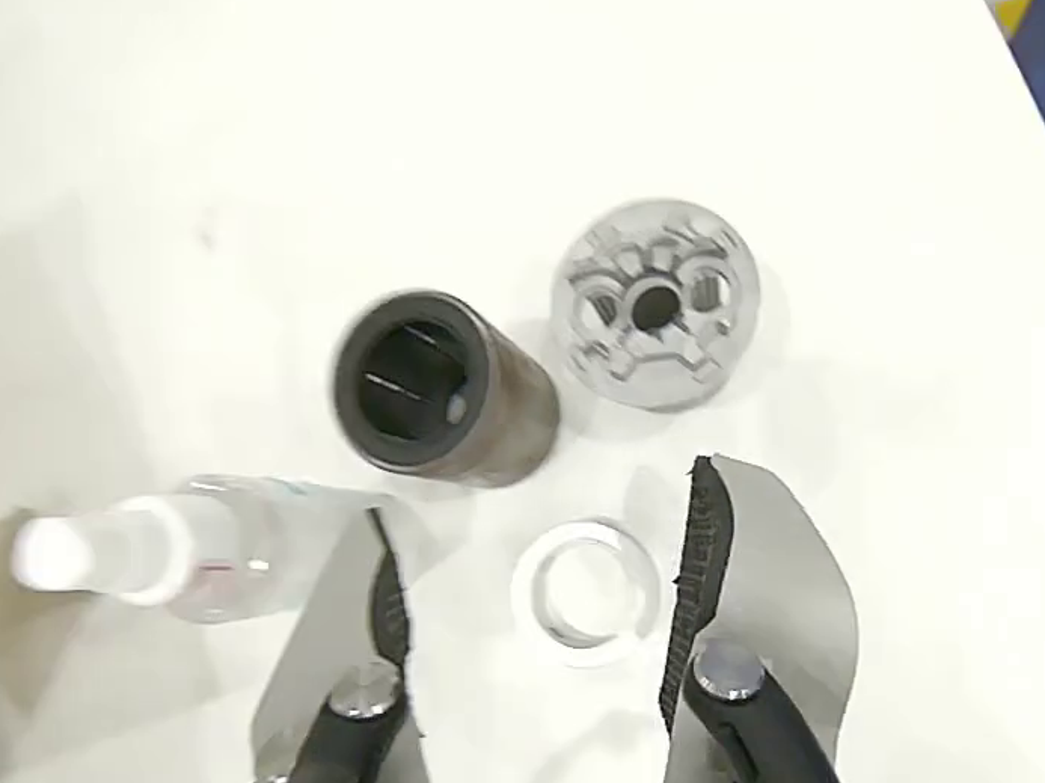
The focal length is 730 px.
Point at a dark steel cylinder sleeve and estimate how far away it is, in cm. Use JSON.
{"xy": [435, 396], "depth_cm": 24.3}
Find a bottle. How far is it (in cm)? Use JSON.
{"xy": [213, 551], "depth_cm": 16.9}
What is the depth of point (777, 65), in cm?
25.0
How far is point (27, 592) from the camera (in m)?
0.303
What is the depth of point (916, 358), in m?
0.237
